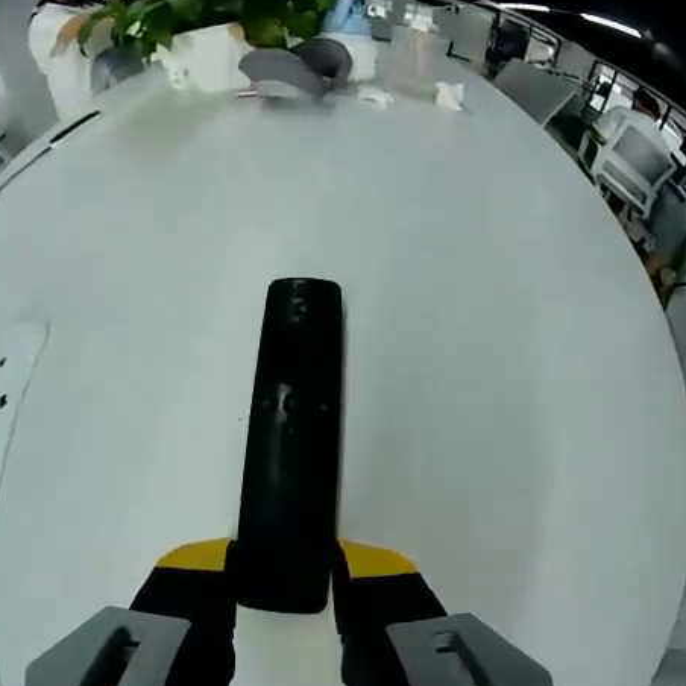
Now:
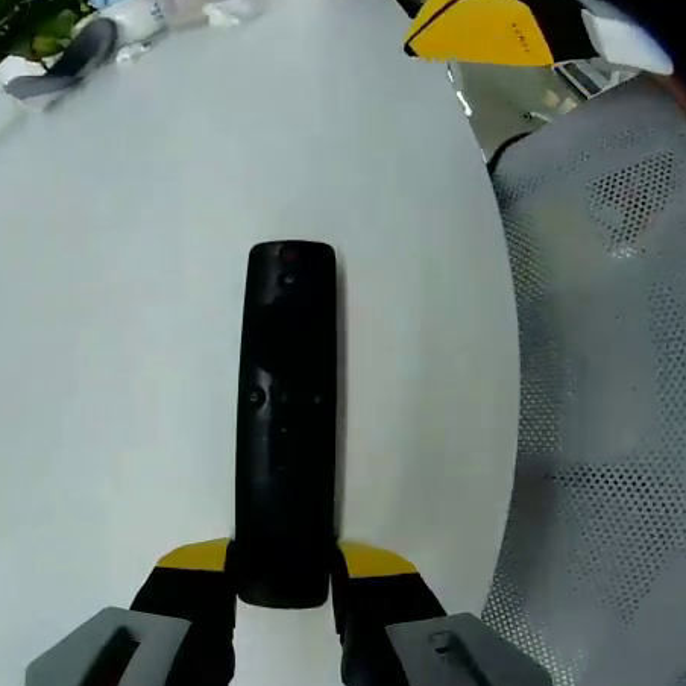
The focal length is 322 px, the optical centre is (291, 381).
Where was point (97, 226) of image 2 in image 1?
[541, 299]
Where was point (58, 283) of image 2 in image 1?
[531, 340]
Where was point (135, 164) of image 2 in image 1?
[533, 250]
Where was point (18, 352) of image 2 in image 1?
[509, 404]
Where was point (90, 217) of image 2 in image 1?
[527, 285]
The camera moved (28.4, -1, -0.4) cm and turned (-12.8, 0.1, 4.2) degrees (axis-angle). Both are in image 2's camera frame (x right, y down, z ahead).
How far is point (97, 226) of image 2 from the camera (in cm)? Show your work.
Match in image 1: (541, 299)
Lens distortion: too large to triangulate
Estimated depth ≈ 15.3 cm
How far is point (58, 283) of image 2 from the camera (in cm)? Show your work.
Match in image 1: (531, 340)
Lens distortion: too large to triangulate
Estimated depth ≈ 14.9 cm
